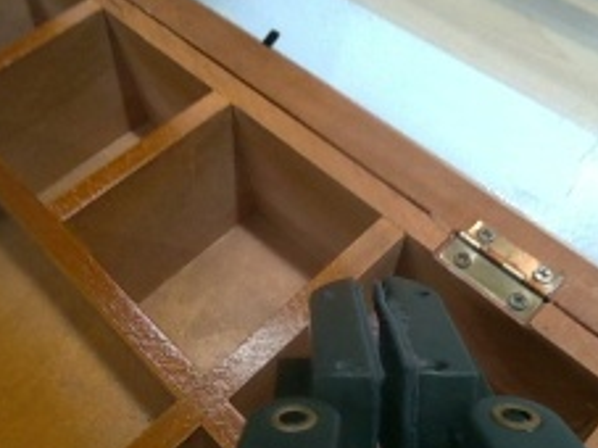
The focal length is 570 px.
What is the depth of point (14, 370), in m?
0.175
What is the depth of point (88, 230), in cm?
15.0
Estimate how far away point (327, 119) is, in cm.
15.7
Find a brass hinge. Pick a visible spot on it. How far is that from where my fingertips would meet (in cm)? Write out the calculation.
Where the fingertips would meet: at (363, 328), depth ≈ 11.2 cm
Brass hinge: at (483, 259), depth ≈ 13.2 cm
Ahead = object depth - fingertip depth = 13.2 - 11.2 = 2.0 cm
Right of the fingertips ≈ 2.9 cm
Down from the fingertips ≈ -1.5 cm
Total distance = sqrt(ahead^2 + right^2 + down^2) = sqrt(2.0^2 + 2.9^2 + (-1.5)^2) = 3.8 cm
